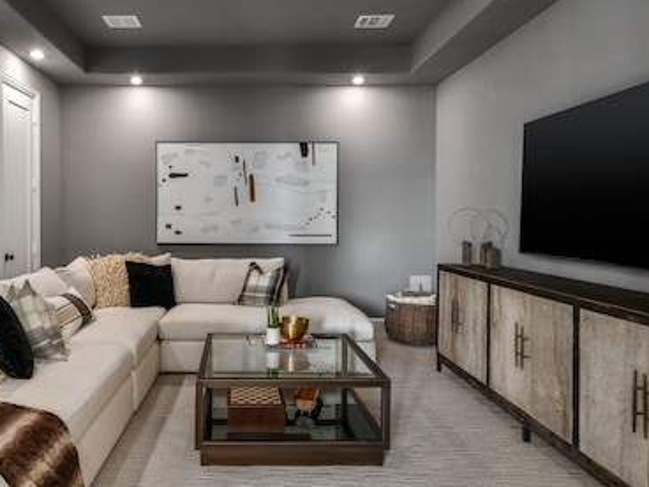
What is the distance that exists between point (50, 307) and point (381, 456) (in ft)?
6.33

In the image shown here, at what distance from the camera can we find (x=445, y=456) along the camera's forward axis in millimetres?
2849

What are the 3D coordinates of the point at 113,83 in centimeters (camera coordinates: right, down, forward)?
(-217, -164, 509)

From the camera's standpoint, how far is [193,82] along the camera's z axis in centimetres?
517

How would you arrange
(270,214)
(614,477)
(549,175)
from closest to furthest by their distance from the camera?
(614,477)
(549,175)
(270,214)

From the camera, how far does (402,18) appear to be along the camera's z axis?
14.7ft

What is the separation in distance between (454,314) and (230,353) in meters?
1.75

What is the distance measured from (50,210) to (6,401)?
3276 millimetres

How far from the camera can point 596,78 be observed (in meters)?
3.26

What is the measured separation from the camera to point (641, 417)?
2.29 metres

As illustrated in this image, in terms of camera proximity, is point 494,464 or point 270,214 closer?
point 494,464

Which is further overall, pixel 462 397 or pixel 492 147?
pixel 492 147

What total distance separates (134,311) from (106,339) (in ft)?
3.31

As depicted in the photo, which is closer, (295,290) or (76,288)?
(76,288)

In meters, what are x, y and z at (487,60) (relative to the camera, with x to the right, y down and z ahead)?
(1.30, -1.51, 4.55)

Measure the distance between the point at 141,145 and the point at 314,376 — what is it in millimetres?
3556

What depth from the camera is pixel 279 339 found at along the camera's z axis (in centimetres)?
332

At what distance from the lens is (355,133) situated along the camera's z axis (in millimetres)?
5557

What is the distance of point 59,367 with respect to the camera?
250 centimetres

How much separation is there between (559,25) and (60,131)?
446 centimetres

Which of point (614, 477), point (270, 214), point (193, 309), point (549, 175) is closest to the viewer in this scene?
point (614, 477)

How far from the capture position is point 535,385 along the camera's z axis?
118 inches

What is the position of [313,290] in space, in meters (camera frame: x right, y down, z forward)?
(-0.15, 0.49, 5.54)
